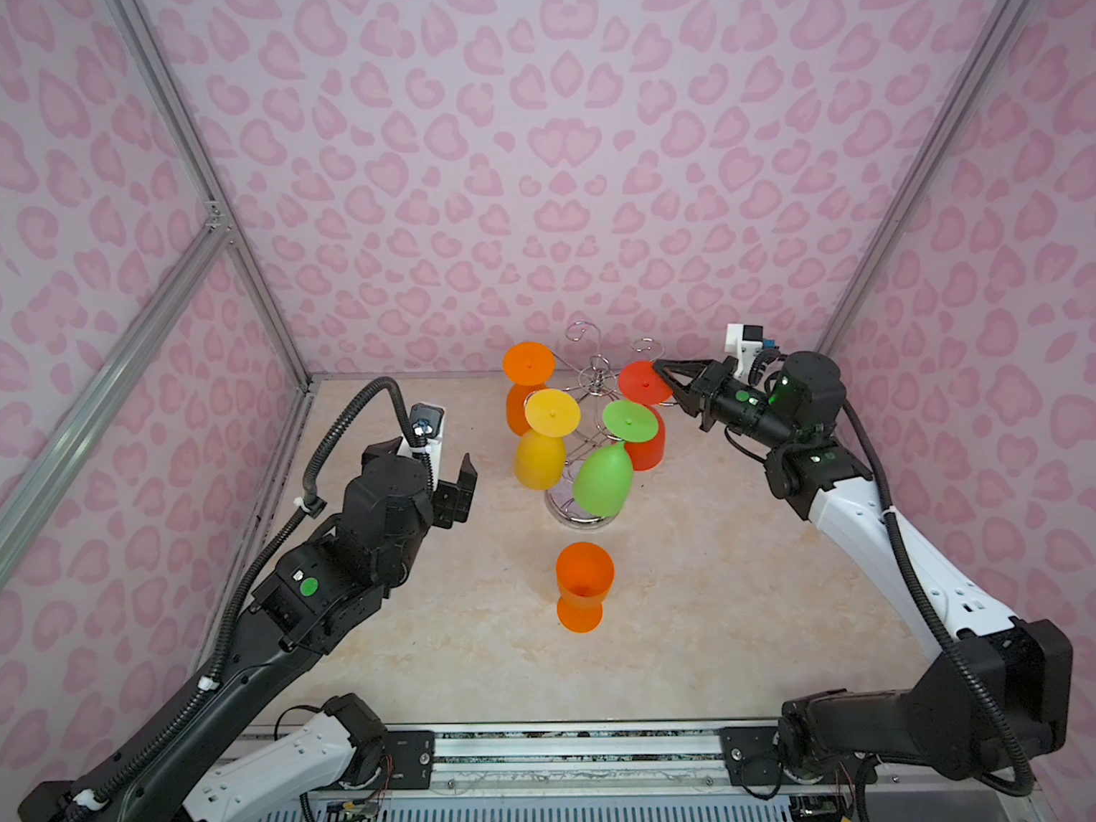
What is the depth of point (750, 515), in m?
1.00
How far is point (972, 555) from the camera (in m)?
0.84
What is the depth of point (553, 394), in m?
0.73
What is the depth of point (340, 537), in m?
0.48
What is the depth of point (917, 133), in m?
0.87
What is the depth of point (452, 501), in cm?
59.3
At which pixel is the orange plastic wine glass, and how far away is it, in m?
(585, 577), 0.757 m
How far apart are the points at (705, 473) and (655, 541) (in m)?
0.19
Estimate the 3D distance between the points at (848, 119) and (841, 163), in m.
0.07
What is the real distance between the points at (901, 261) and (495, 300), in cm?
76.9
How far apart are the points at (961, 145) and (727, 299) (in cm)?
42.3
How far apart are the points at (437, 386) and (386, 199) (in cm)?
41.6
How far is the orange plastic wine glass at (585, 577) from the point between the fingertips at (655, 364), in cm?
31.2
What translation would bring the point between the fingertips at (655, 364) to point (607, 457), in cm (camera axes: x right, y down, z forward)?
-6.5, 12.8, 0.9
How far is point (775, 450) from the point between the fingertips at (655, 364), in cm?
19.9
